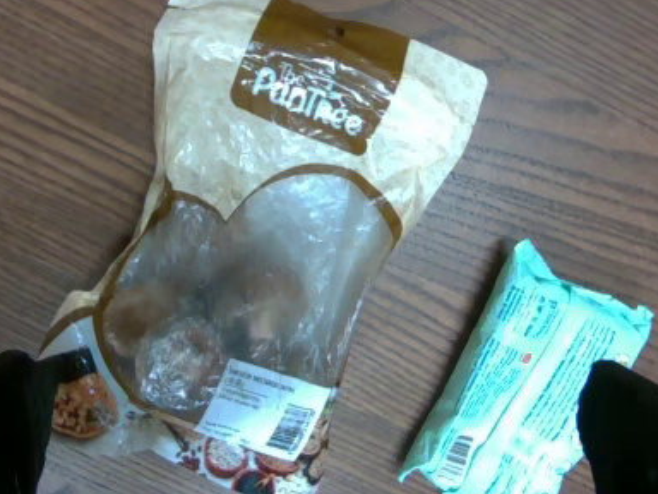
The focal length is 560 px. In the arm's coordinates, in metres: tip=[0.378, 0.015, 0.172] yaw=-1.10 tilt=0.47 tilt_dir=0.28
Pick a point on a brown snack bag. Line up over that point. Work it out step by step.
Brown snack bag: pixel (317, 110)
Going straight down, the gripper lands at: (276, 267)
Gap right in the image ≈ 0.018 m
Gap up in the image ≈ 0.069 m
Image right, in the arm's axes = (cos(yaw), sin(yaw)) = (cos(-1.10), sin(-1.10)) = (0.454, -0.891)
Image up, in the arm's axes = (-sin(yaw), cos(yaw)) = (0.891, 0.454)
Move = gap right · image right + gap up · image up = 0.018 · (0.454, -0.891) + 0.069 · (0.891, 0.454) = (0.070, 0.015) m
Target = tip + move = (0.378, 0.015) + (0.070, 0.015) = (0.448, 0.030) m
Distance to move = √(0.070² + 0.015²) = 0.072 m
Lined up before moving (within 0.02 m)? 0.072 ≥ 0.02, so no
